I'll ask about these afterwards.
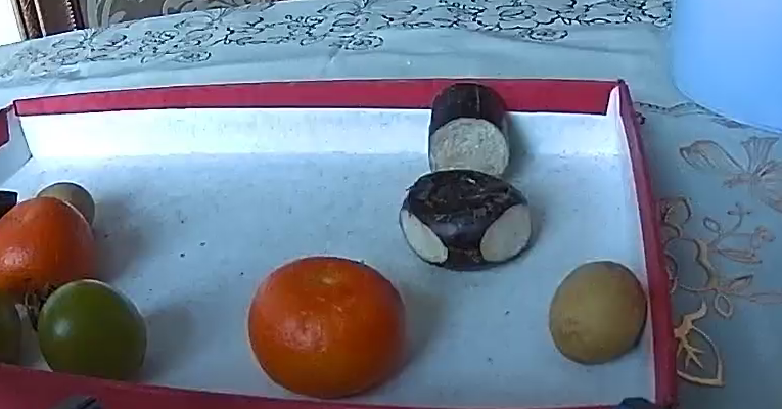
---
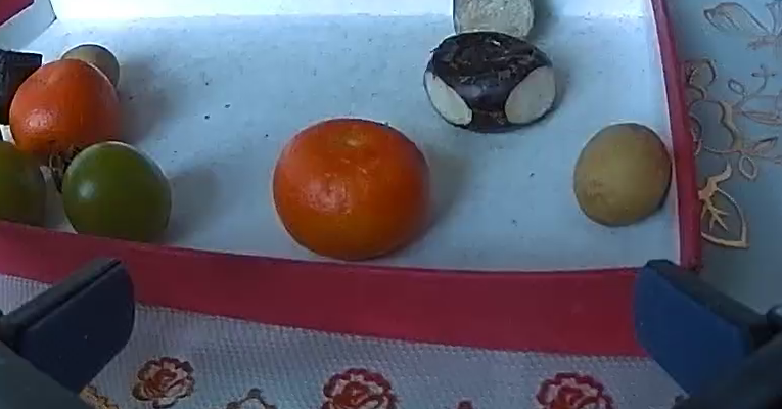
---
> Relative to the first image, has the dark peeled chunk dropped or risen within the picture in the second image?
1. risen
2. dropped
1.
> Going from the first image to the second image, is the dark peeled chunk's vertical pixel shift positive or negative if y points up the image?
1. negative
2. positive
2.
